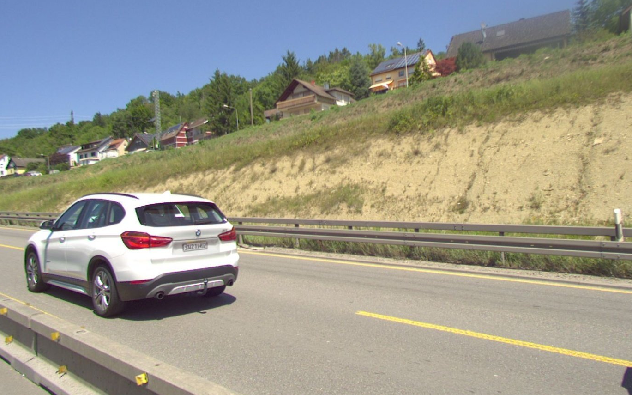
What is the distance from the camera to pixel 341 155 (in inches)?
894

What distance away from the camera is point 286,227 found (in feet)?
18.6

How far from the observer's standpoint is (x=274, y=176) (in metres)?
24.0

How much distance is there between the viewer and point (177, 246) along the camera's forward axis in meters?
4.85

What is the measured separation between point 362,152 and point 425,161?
13.1ft

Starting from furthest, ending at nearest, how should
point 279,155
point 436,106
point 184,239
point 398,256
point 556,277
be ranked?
point 279,155 > point 436,106 > point 398,256 > point 556,277 > point 184,239

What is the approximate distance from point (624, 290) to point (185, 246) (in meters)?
6.60

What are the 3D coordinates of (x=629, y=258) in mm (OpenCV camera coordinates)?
(5306, 1013, 7708)

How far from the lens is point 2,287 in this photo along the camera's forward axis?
838 centimetres

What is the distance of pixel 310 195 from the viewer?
799 inches

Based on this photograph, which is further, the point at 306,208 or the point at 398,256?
the point at 306,208

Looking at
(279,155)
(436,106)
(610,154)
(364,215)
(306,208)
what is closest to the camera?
(610,154)

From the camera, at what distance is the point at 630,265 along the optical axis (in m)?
8.07

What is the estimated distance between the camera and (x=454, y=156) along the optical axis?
17938mm

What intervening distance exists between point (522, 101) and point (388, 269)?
12.9 meters

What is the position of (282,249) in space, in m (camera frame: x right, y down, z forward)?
(-0.41, 0.61, 5.57)

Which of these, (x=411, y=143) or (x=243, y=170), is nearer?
(x=411, y=143)

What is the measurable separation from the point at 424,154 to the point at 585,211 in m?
7.60

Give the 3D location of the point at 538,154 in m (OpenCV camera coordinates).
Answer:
(7.64, -1.44, 15.71)

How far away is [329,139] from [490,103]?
848cm

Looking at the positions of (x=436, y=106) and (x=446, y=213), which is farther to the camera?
(x=436, y=106)

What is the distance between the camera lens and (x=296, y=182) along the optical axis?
22172 mm

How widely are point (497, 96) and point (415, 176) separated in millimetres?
5980
